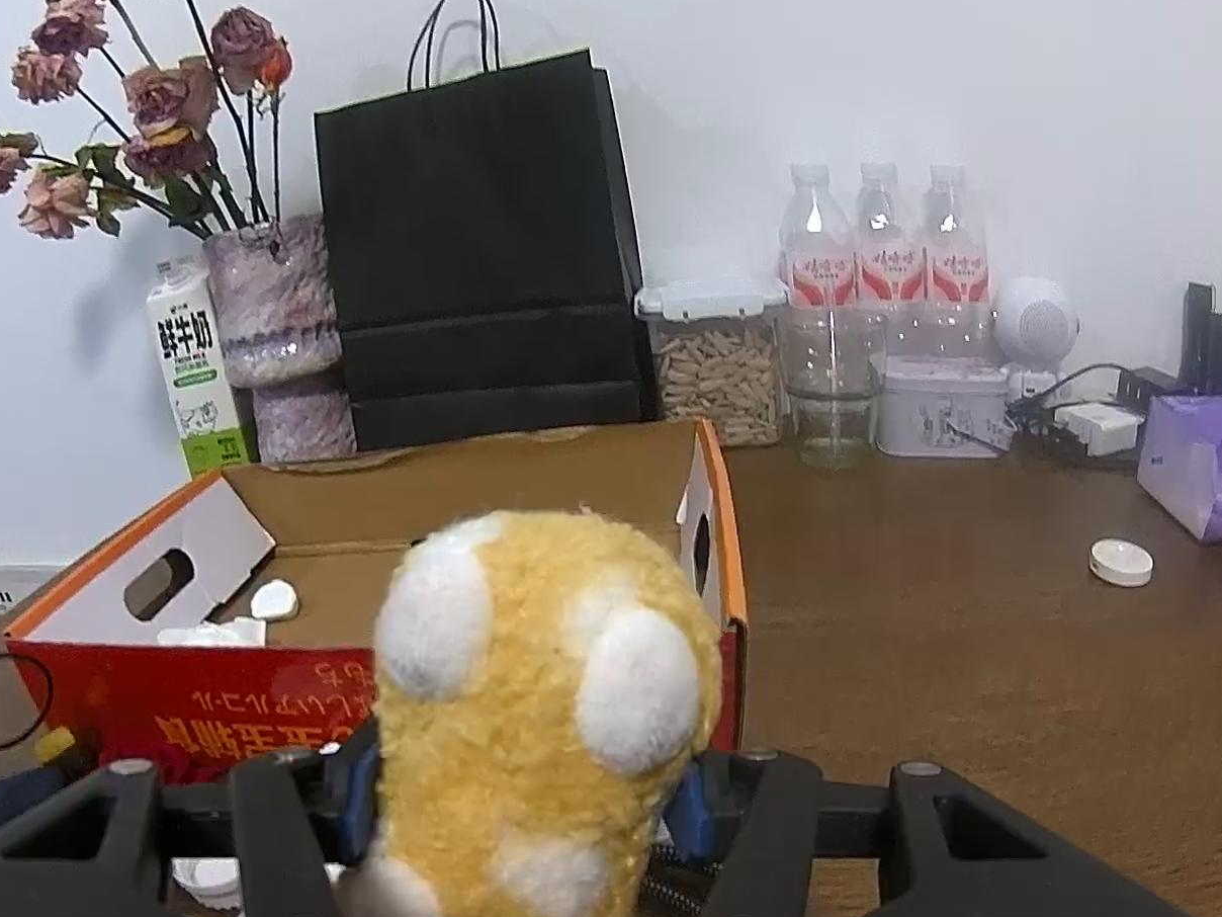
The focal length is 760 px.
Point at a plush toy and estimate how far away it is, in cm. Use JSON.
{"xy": [546, 702], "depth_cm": 9.2}
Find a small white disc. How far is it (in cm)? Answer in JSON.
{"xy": [1120, 563], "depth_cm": 32.4}
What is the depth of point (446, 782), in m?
0.094
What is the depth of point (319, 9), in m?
0.597
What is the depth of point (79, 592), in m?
0.350
